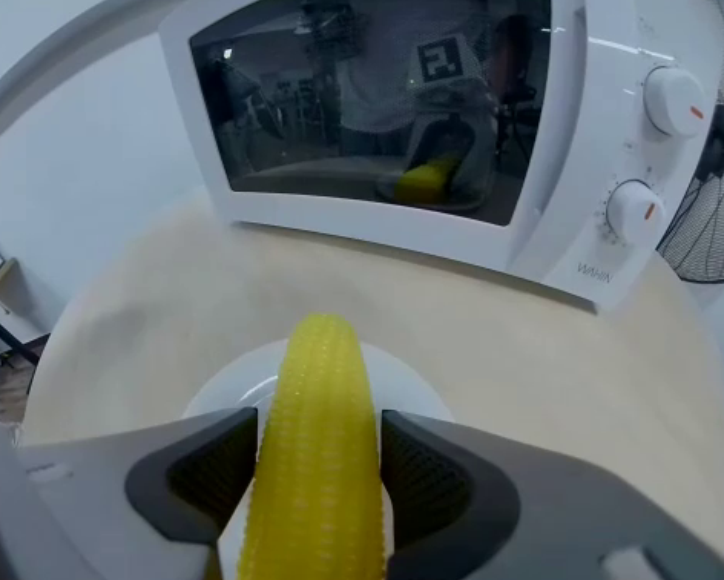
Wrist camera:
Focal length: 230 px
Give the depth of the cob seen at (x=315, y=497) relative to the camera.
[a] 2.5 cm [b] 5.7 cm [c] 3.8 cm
b
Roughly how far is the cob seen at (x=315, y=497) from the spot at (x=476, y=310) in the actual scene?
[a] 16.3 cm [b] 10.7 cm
a
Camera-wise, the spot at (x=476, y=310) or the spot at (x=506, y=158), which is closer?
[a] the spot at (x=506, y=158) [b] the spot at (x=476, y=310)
a
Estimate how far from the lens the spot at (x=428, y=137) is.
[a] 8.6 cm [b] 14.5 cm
b
